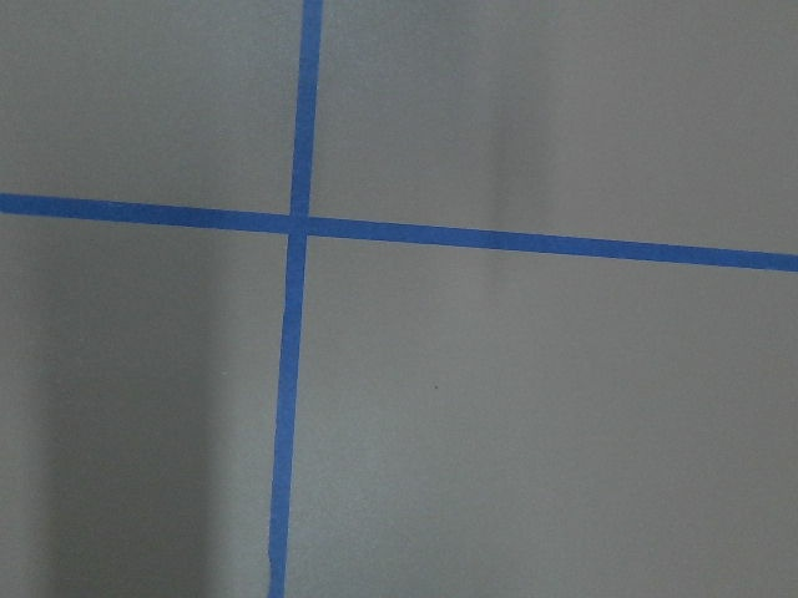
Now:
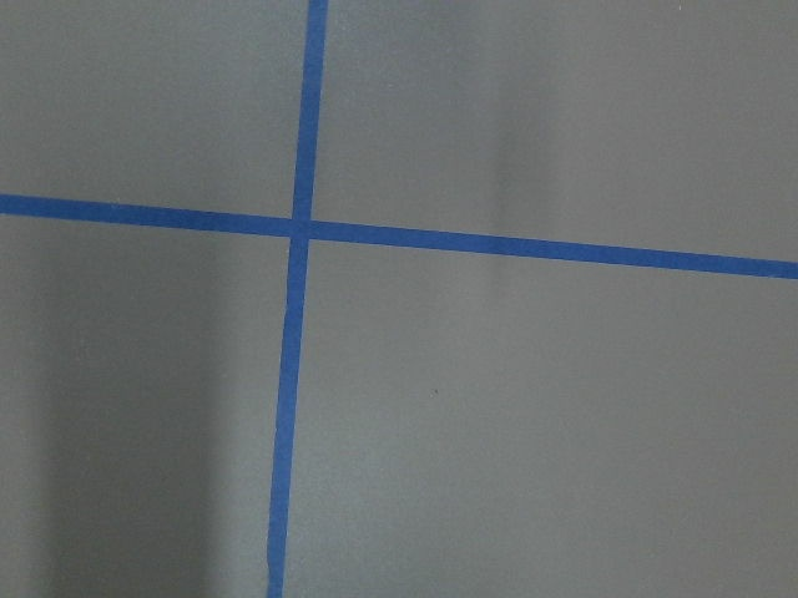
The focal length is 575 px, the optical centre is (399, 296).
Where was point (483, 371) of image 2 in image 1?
[483, 367]
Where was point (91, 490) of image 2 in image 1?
[92, 488]
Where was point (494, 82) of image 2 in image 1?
[492, 76]
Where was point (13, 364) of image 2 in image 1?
[11, 363]
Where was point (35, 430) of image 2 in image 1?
[35, 429]
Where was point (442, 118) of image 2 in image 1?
[439, 113]
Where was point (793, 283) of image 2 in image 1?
[794, 275]
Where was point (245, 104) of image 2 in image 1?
[241, 99]
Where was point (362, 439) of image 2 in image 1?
[362, 435]
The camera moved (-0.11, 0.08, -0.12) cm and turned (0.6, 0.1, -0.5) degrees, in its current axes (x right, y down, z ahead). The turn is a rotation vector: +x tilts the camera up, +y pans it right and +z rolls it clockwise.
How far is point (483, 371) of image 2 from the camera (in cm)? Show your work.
Same point in image 1: (483, 367)
Lens distortion: small
Corrected for the turn = (483, 367) rotated by (-0.6, -0.1, 0.5) degrees = (481, 374)
Shift in y = 374 - 371 = 3 px, too small to triangulate
Estimated depth ≈ 32.6 cm
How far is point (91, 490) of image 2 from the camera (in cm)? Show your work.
Same point in image 1: (92, 488)
Lens distortion: small
Corrected for the turn = (92, 488) rotated by (-0.6, -0.1, 0.5) degrees = (88, 492)
Shift in x = 88 - 91 = -3 px, too small to triangulate
Estimated depth ≈ 30.5 cm
